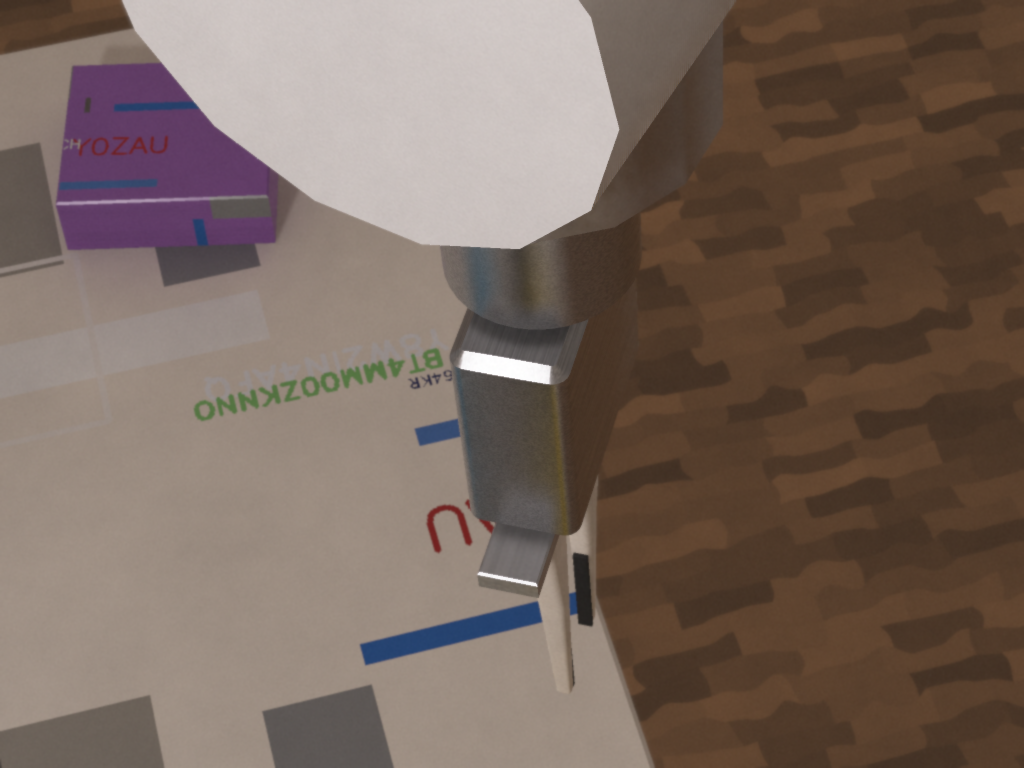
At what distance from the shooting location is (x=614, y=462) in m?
2.000

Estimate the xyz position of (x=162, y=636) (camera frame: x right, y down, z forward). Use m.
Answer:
(-0.125, 0.090, 0.825)

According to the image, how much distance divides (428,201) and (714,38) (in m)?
0.070

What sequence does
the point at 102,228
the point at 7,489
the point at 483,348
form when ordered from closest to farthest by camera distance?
the point at 483,348 → the point at 7,489 → the point at 102,228

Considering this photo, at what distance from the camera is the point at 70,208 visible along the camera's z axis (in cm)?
91.1

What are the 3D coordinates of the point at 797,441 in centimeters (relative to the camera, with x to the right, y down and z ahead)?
(24.9, 5.0, 201.0)

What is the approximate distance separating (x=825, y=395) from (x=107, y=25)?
83.3cm

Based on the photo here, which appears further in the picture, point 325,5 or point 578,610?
point 578,610

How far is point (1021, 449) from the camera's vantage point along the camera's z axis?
200.0cm

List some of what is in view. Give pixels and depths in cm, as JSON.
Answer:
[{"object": "box", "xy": [155, 167], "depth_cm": 91.9}]

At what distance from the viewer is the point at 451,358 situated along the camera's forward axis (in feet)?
1.689

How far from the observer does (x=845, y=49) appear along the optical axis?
229.1 centimetres

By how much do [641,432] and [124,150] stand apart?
113.5cm

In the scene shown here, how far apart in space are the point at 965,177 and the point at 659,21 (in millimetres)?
1847

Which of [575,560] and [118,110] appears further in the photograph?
[118,110]

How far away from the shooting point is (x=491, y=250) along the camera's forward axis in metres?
0.494

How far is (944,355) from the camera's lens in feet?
6.767

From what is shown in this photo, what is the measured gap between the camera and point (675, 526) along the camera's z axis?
1960mm
